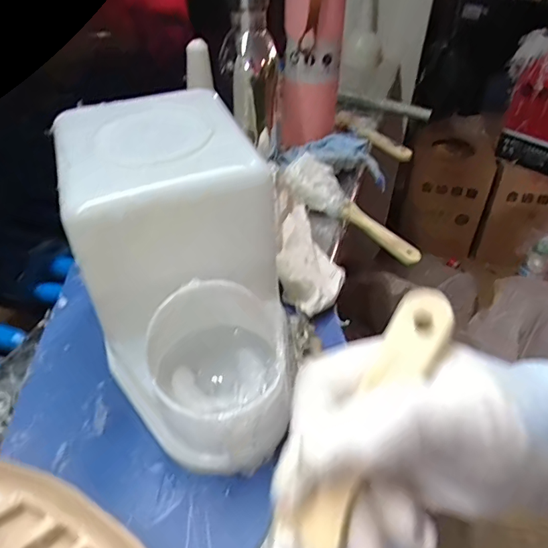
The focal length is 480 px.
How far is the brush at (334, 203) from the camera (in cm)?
57.5
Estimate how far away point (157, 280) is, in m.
0.275
